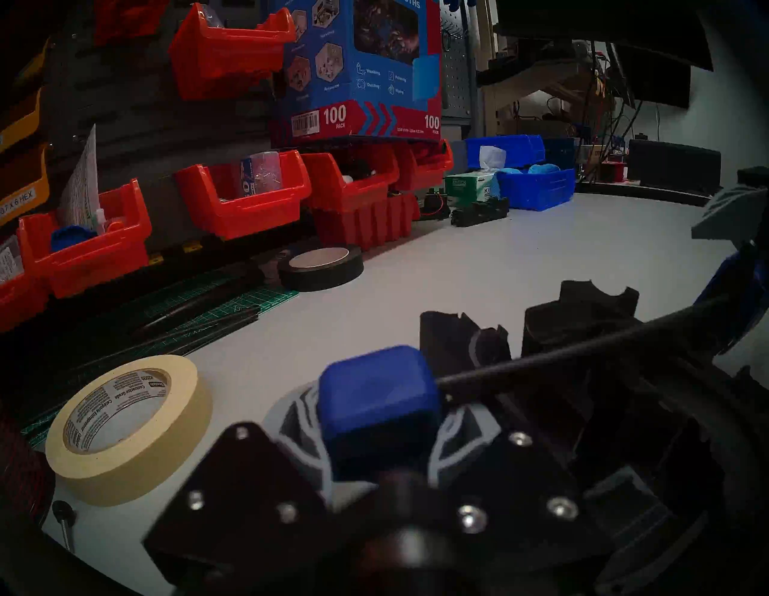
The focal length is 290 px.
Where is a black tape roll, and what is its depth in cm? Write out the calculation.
Position in the image: (335, 266)
Opposite edges: (279, 276), (362, 261)
Size in pixels = √((362 − 279)² + (276 − 261)²) = 84 px
Physical size ≈ 10.4 cm
Distance = focal length × physical size ÷ size in pixels = 290 × 10.4 ÷ 84 = 35.9 cm
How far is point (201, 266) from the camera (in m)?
0.464
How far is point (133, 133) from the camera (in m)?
0.298
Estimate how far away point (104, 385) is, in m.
0.172
